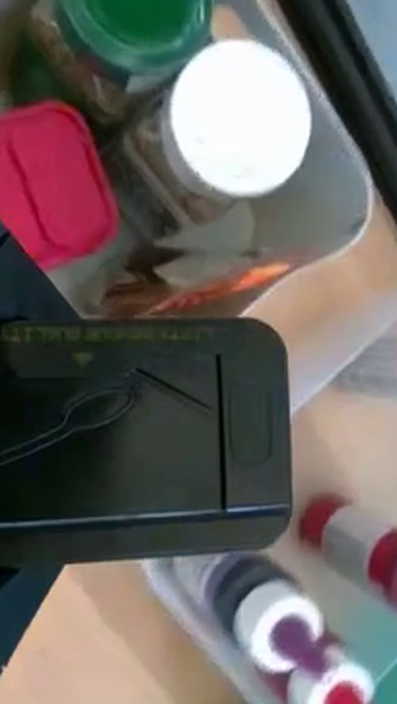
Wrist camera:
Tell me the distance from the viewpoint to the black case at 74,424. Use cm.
7.6
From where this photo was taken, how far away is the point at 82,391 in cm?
7.7
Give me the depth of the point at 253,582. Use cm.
23.1
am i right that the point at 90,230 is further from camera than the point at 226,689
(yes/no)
No
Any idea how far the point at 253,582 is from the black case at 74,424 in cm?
17.6
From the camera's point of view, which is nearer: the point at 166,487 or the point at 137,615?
point at 166,487
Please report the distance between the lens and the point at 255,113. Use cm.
18.7
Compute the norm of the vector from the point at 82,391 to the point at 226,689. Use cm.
29.9
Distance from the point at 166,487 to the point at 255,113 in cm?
14.1
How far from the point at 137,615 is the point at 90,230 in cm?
19.5
